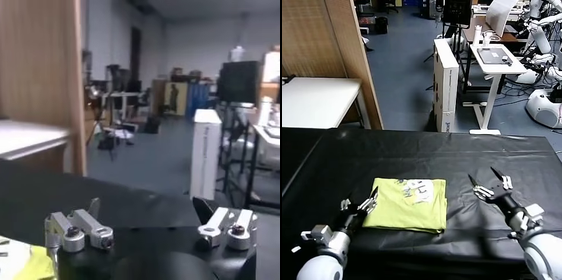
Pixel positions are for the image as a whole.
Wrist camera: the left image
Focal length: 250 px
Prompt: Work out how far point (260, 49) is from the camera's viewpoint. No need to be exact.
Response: 6.7m

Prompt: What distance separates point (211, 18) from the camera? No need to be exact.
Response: 7.0m

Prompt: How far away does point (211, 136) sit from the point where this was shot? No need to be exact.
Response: 1.2m

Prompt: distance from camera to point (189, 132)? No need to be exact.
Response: 5.5m

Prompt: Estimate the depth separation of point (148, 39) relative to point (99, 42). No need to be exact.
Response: 1.0m

